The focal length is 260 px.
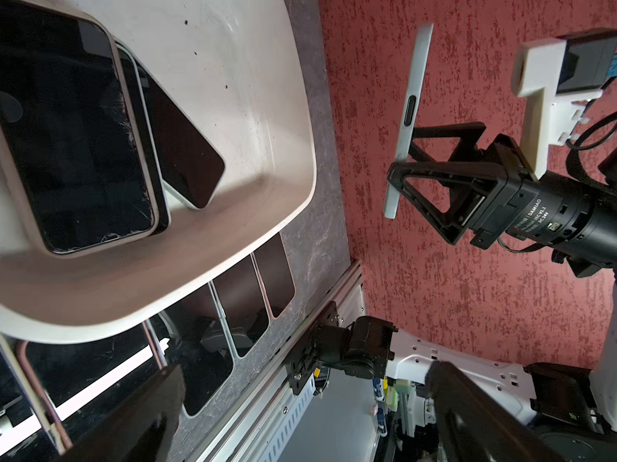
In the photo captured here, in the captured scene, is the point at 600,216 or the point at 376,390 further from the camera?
the point at 376,390

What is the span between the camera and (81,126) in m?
0.18

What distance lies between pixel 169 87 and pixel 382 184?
1.786 feet

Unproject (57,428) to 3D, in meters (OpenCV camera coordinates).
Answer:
(-0.174, 0.128, 0.180)

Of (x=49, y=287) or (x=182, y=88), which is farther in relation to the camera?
(x=182, y=88)

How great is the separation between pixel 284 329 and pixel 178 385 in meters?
0.36

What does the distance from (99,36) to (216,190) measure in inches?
6.29

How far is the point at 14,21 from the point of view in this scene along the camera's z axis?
0.15 meters

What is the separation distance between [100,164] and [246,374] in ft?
0.96

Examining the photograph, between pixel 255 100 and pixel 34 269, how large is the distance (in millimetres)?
309

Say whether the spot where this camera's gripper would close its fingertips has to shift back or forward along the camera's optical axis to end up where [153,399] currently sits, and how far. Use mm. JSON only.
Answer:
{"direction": "back", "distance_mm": 17}

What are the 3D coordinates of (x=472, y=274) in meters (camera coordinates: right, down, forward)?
(0.406, 0.100, 0.646)

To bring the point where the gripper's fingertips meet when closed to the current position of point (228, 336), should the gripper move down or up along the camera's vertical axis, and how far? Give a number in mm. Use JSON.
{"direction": "down", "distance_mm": 70}

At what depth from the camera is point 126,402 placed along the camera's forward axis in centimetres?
7.4

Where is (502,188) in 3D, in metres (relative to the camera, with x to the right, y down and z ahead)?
(0.142, -0.029, 0.191)

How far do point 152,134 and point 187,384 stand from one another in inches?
9.11

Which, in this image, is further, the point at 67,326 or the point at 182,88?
the point at 182,88

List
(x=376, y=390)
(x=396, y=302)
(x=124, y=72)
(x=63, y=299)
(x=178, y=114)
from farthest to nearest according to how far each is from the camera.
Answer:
(x=376, y=390)
(x=396, y=302)
(x=178, y=114)
(x=124, y=72)
(x=63, y=299)

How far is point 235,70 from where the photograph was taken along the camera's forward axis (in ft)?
1.16

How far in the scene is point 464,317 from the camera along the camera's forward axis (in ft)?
2.23

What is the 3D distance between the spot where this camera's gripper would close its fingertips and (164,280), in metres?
0.15

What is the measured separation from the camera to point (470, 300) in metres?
0.66

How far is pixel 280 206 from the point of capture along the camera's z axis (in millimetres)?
347

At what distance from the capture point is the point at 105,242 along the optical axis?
0.642 ft

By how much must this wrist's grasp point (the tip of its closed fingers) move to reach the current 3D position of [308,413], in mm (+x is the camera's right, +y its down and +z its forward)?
(0, 266, 386)

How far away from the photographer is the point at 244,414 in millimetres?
347

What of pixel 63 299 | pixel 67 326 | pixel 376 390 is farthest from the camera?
pixel 376 390
